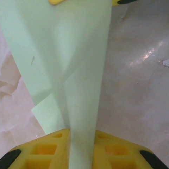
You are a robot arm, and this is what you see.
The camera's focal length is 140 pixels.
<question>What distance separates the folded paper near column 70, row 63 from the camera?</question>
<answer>11.1 cm</answer>
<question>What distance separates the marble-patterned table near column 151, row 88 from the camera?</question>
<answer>10.1 cm</answer>
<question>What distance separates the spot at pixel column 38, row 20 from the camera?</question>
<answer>11.6 cm</answer>
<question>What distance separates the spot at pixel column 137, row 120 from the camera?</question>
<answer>10.3 cm</answer>
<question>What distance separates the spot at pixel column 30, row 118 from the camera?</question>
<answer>12.1 cm</answer>
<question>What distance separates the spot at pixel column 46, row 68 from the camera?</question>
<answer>11.6 cm</answer>
